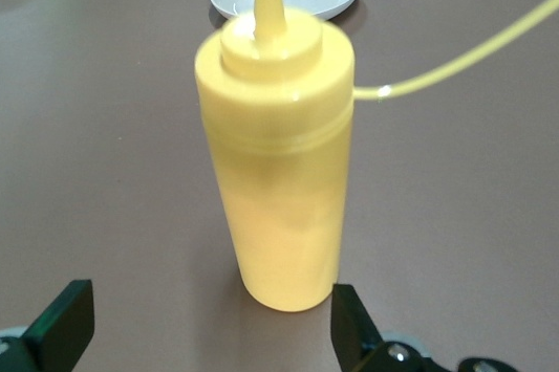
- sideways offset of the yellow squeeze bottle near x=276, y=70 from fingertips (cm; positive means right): +2.2
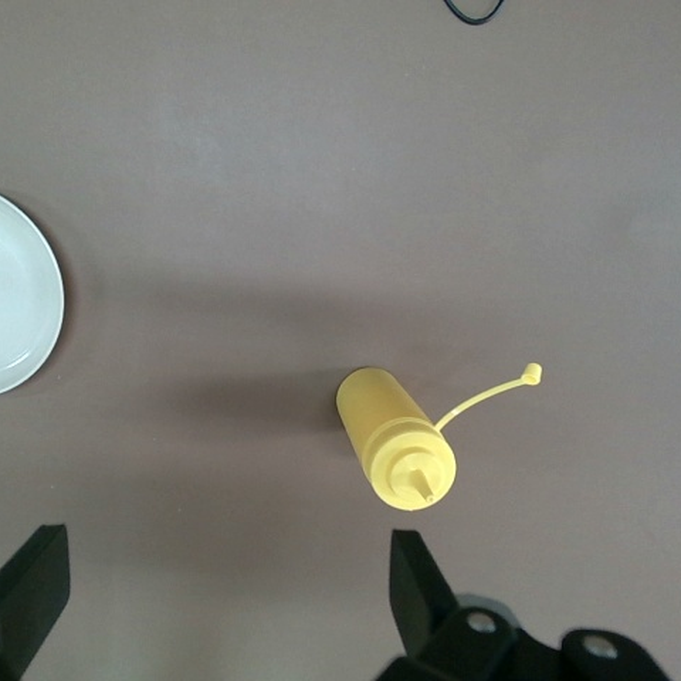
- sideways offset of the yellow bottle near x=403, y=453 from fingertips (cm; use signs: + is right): +10.7
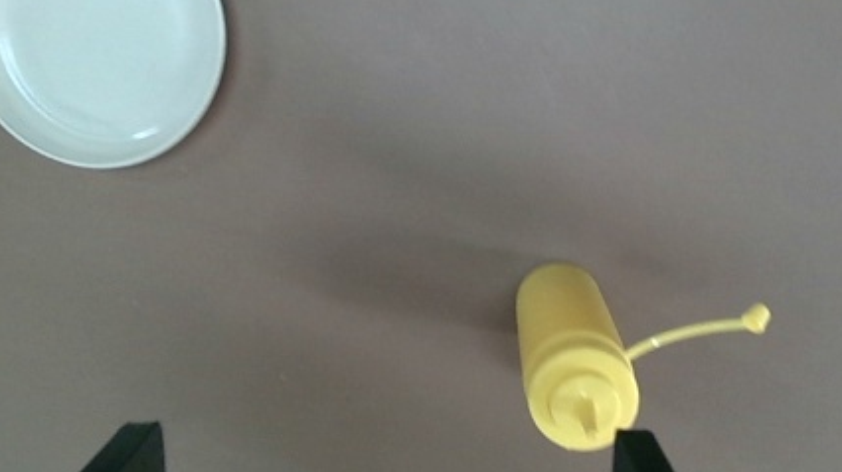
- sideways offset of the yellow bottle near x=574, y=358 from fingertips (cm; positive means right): +8.5
